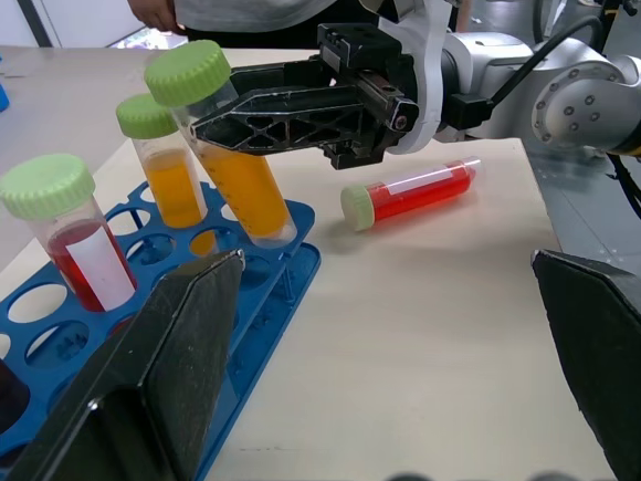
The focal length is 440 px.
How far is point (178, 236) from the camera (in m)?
0.270
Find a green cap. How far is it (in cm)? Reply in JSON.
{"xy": [145, 117], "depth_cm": 22.8}
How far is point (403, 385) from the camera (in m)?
0.234
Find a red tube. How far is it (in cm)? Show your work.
Position in the image: (413, 191)
Edge pixels: (342, 211), (471, 182)
Size in the image = √((471 - 342)² + (211 - 182)²) = 132 px
Real size ≈ 10.6 cm
Depth = focal length × real size / size in the image = 440 × 10.6 / 132 = 35.3 cm
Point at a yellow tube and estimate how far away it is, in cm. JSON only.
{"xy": [249, 192], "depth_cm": 23.5}
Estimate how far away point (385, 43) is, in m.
0.209
